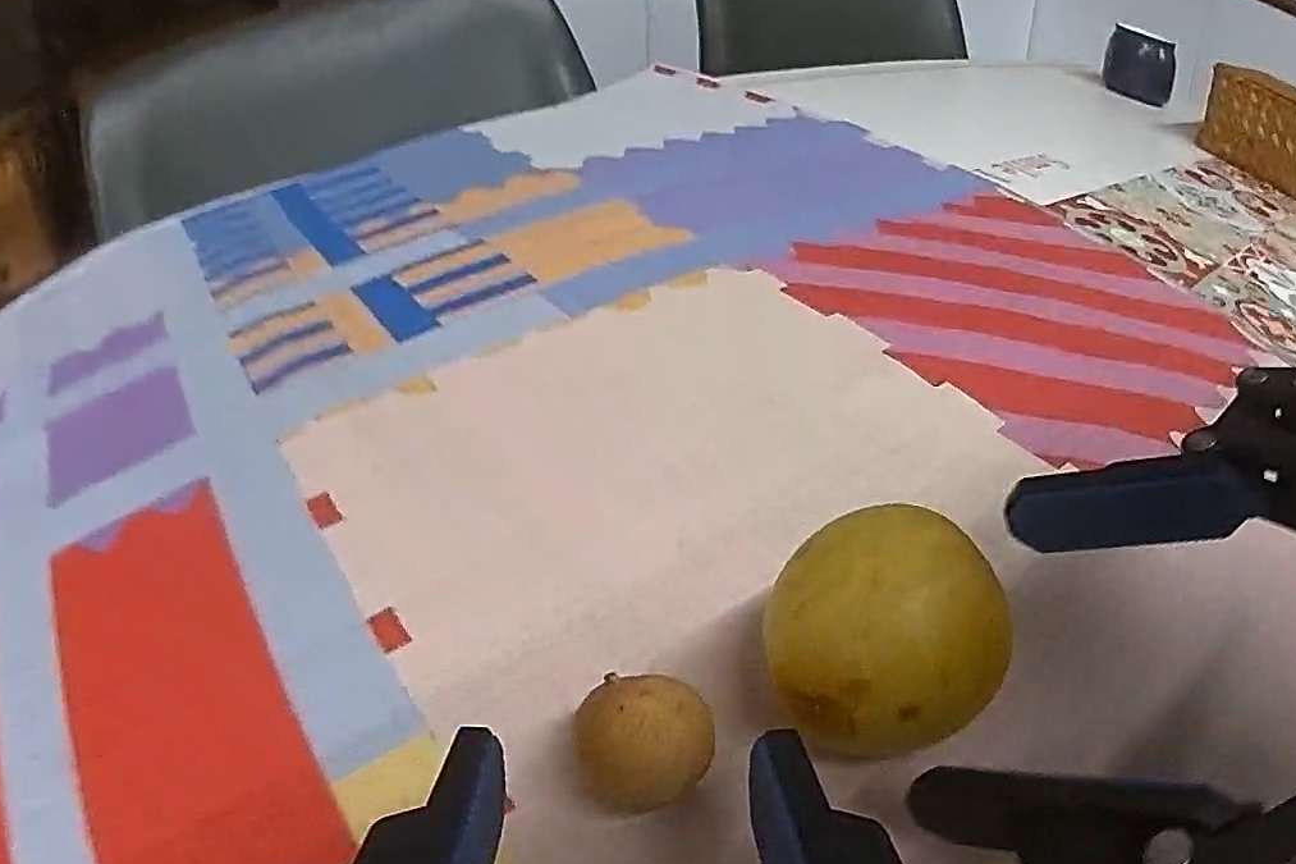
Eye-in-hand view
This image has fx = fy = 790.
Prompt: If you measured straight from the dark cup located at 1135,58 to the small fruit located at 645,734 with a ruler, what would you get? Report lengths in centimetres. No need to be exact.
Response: 95 cm

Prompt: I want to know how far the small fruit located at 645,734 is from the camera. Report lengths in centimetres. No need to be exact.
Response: 14 cm

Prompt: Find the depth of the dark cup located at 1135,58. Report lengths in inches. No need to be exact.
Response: 24 in

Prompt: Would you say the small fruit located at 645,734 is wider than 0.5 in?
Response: yep

